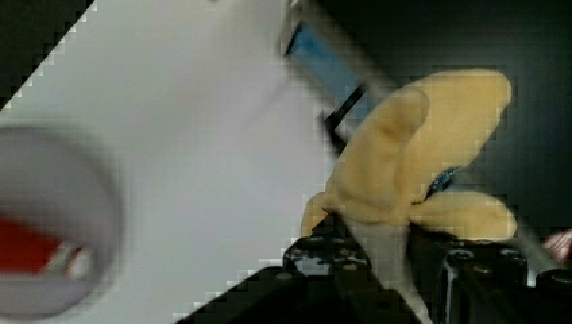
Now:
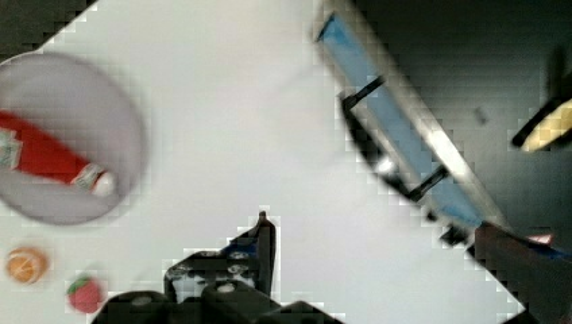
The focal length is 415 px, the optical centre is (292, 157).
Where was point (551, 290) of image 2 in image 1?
on the gripper
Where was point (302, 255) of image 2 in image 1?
hidden
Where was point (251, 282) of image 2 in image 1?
on the gripper
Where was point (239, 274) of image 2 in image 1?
on the gripper
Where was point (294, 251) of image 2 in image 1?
hidden
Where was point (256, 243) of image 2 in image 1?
on the gripper
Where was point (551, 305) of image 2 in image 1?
on the gripper
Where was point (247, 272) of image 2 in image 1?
on the gripper
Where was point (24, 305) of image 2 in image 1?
out of view
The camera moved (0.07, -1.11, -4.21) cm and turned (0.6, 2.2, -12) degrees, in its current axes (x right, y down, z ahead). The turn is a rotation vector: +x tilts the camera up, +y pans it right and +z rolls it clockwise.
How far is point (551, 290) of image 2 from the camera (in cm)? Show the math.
Match in image 1: it moves with the camera, so can't triangulate
Depth by eye ≈ 12.2 cm
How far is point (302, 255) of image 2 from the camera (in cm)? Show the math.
Match in image 1: hidden, so can't triangulate
Depth by eye ≈ 58.3 cm
